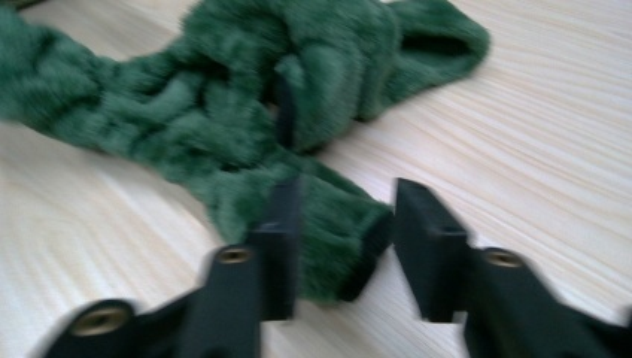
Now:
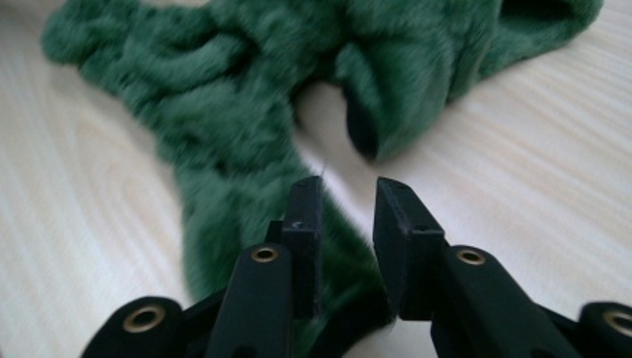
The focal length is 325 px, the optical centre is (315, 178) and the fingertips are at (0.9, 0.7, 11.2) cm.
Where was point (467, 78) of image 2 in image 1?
[374, 91]
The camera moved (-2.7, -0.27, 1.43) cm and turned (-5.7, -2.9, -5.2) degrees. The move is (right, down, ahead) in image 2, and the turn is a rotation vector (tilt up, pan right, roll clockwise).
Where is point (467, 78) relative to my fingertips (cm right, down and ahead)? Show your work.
Same point in image 1: (374, 91)
Lens distortion: small
Without the rotation = (374, 91) rotated by (5.7, 2.9, 5.2) degrees = (403, 61)
Parallax in x = 403 - 467 = -64 px
Pixels from centre = 403 - 315 = 88 px
Depth = (focal length · move right - pixels from centre · move ahead) / parallax = (325 · (-2.7) - 88 · 1.43) / (-64) = (-877.5 - 125.84) / (-64) = -1003.34 / (-64) = 15.7 cm
Right of the camera = (x - centre x) · depth / focal length = (467 - 315) · 15.7 / 325 = 7.3 cm
Down from the camera = (y - centre y) · depth / focal length = (78 - 178) · 15.7 / 325 = -4.8 cm
From the fingertips = (right, down, depth) - fingertips = (7.3, -4.8, 15.7) - (0.9, 0.7, 11.2) = (6.4, -5.5, 4.5) cm
Would closing now pinch that exact spot? no
